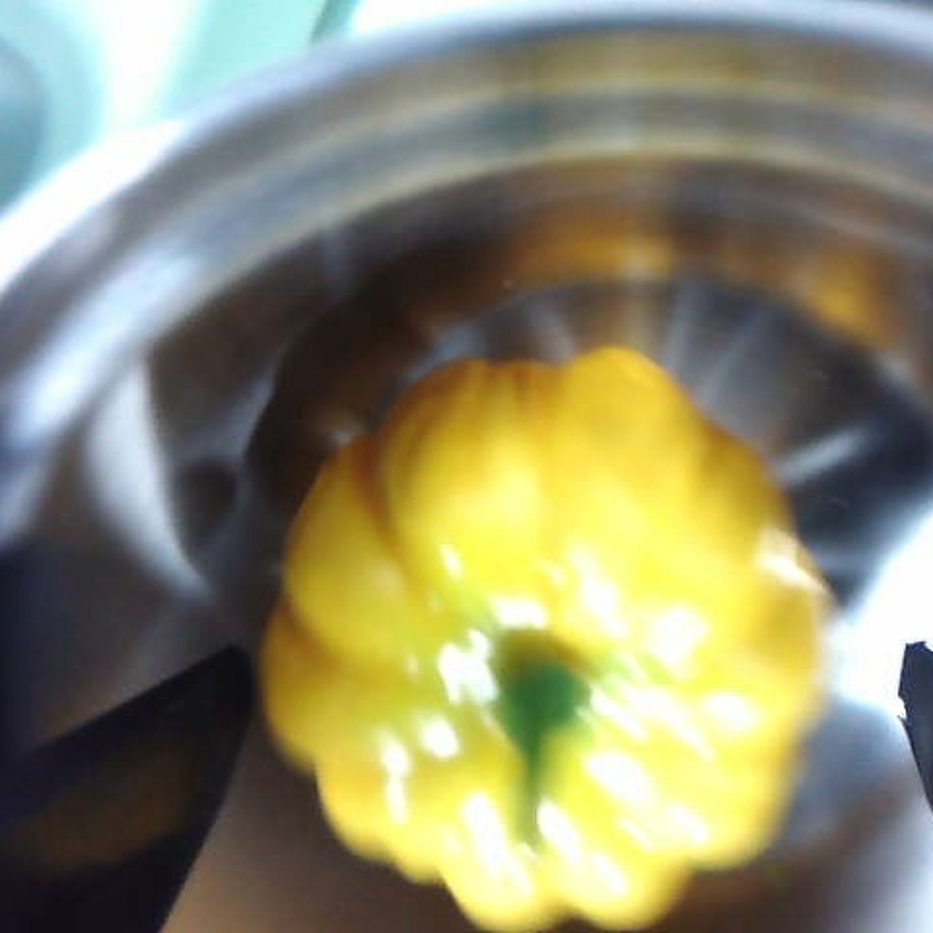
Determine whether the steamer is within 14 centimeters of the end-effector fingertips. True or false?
True
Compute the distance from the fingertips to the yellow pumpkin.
1.2 centimeters
